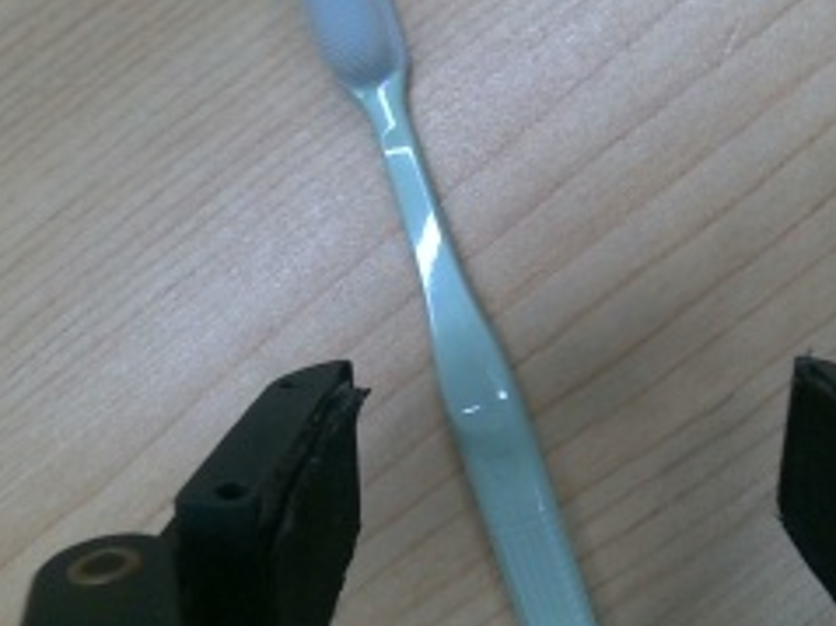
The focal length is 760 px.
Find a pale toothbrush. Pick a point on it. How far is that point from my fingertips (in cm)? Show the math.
Where the fingertips would meet: pixel (558, 421), depth ≈ 11.4 cm
Pale toothbrush: pixel (487, 424), depth ≈ 12.9 cm
Forward = object depth − fingertip depth = 12.9 − 11.4 = 1.5 cm
Right of the fingertips ≈ -1.1 cm
Down from the fingertips ≈ 0.2 cm
Distance = √(forward² + right² + down²) = √(1.5² + (-1.1)² + 0.2²) = 1.9 cm
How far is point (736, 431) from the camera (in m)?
0.130
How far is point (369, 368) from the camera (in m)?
0.132
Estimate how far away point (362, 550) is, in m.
0.137
